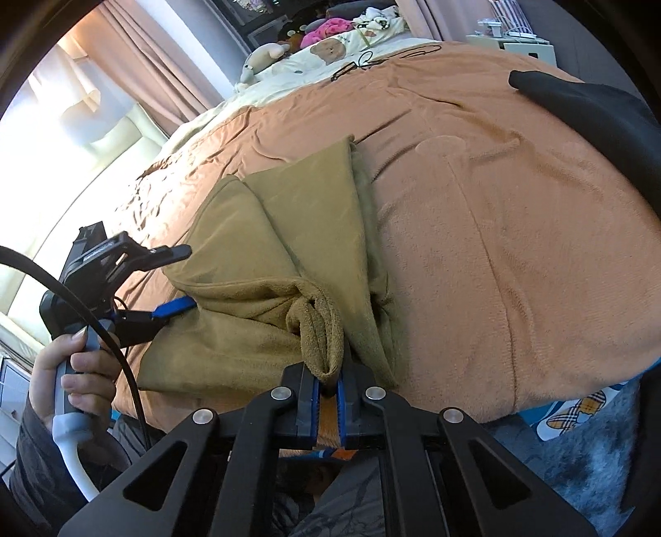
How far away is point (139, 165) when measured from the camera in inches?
50.05

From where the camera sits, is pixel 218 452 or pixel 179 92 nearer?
pixel 218 452

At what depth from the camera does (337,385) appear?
0.309 ft

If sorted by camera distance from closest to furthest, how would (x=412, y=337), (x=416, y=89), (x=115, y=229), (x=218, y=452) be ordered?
1. (x=218, y=452)
2. (x=412, y=337)
3. (x=416, y=89)
4. (x=115, y=229)

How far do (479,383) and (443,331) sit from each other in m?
0.05

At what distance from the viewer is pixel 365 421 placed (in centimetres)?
7.5

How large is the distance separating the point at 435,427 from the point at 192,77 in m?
2.01

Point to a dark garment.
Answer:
(591, 112)

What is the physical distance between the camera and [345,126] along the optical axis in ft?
1.51

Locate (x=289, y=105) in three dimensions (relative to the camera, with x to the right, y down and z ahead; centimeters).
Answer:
(-12.2, -56.8, 72.0)

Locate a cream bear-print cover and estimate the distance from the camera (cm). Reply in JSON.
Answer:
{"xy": [331, 58], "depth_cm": 113.1}

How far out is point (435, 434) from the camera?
6.5 centimetres

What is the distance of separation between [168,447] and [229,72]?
2016 millimetres

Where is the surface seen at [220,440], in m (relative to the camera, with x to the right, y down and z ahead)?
(-0.032, 0.048, 0.065)

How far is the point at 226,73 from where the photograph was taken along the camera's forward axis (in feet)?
4.14

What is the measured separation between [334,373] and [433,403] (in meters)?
0.10

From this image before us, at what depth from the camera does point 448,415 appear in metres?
0.07

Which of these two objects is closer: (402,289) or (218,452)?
(218,452)

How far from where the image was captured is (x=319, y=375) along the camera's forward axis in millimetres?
95
